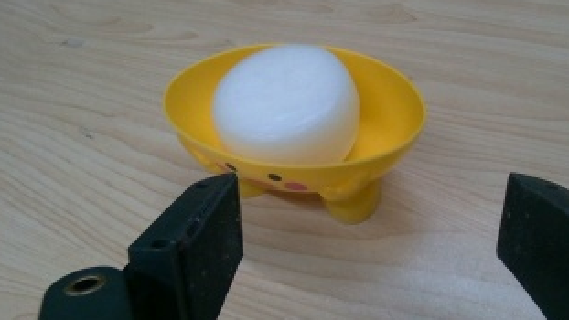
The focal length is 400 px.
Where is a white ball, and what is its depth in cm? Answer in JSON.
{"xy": [286, 105], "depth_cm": 16.6}
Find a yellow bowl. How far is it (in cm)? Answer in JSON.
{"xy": [344, 180], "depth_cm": 16.1}
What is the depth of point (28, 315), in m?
0.198
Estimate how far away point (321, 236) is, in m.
0.200
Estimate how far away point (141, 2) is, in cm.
36.6
